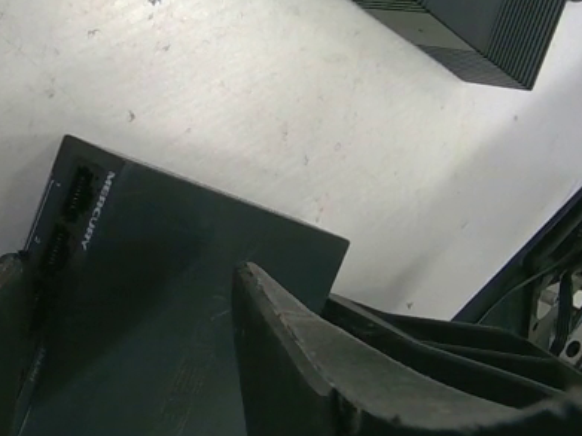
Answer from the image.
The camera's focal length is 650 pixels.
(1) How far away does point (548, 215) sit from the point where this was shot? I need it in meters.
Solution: around 0.423 meters
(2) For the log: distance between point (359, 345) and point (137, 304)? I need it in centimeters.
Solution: around 7.0 centimeters
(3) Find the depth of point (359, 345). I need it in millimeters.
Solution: around 97 millimeters
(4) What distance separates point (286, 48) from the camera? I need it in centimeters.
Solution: around 20.0 centimeters
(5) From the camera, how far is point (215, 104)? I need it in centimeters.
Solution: around 18.4 centimeters
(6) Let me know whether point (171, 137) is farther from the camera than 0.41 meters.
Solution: no
